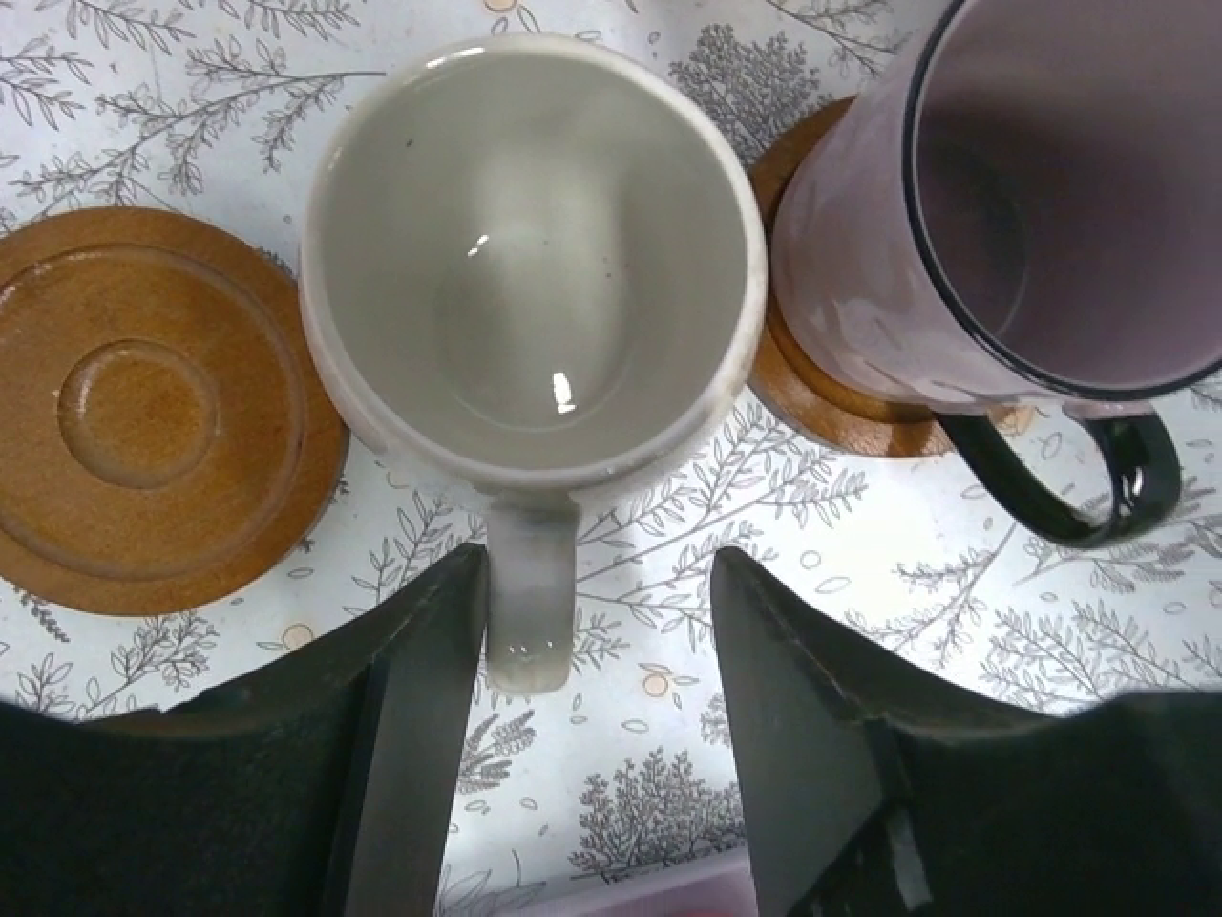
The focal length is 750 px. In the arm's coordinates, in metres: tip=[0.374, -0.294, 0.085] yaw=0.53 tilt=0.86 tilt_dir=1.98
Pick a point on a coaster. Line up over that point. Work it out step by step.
Coaster: pixel (176, 438)
Spot straight below the gripper: (566, 523)
Gap right in the image ~ -0.107 m
Gap up in the image ~ 0.025 m
Image right, in the arm's axes = (cos(yaw), sin(yaw)) = (cos(0.53), sin(0.53)) = (0.863, 0.506)
Image up, in the arm's axes = (-sin(yaw), cos(yaw)) = (-0.506, 0.863)
Move = gap right * image right + gap up * image up = -0.107 * (0.863, 0.506) + 0.025 * (-0.506, 0.863) = (-0.105, -0.033) m
Target = tip + move = (0.374, -0.294) + (-0.105, -0.033) = (0.269, -0.327) m
Length of the move = sqrt((-0.105)**2 + (-0.033)**2) = 0.110 m
Lined up to begin with (within 0.02 m)? 0.110 >= 0.02, so no
